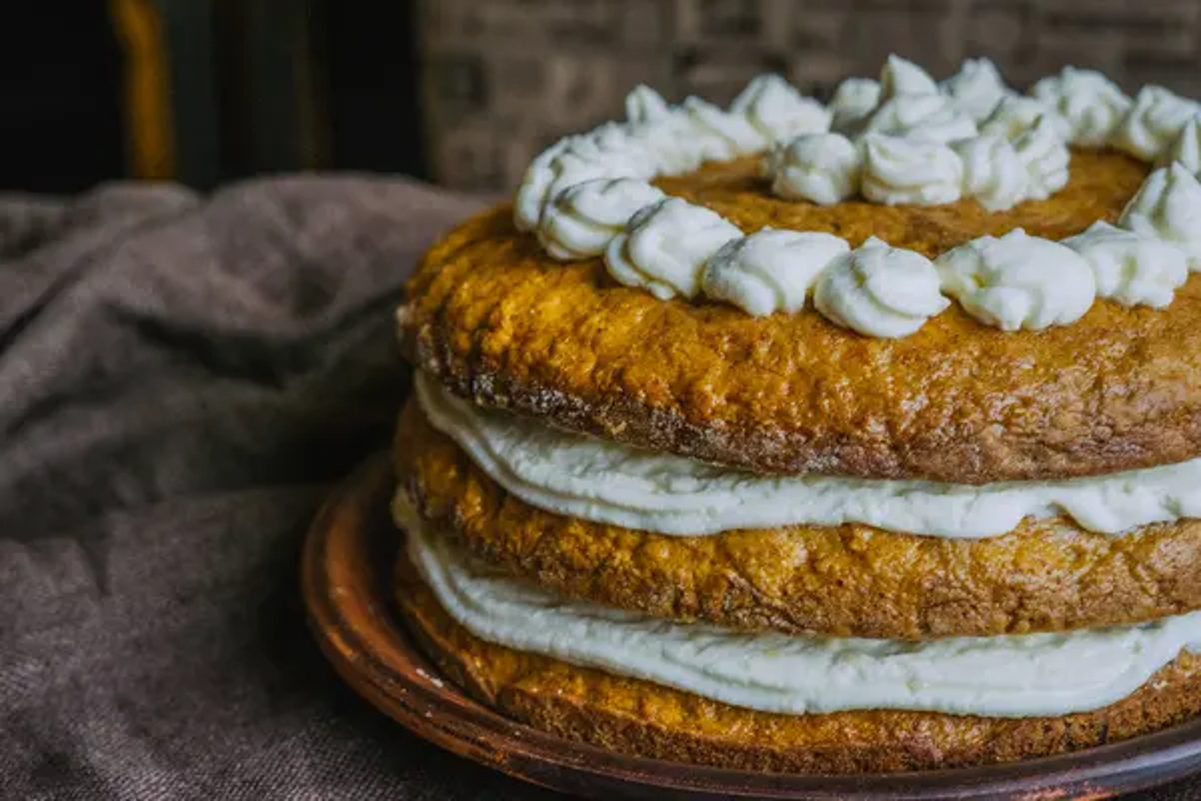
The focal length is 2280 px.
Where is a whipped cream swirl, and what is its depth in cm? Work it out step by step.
Location: (1017, 281)
Edges: (935, 265), (1095, 291)
Span in pixels = sqrt((1095 - 935)**2 + (291 - 265)**2) = 162 px
True span ~ 3.4 cm
Distance from the camera = focal length * true span / span in pixels = 2280 * 3.4 / 162 = 47.9 cm
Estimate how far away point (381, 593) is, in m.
0.581
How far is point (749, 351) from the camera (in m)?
0.486
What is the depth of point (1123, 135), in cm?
60.7
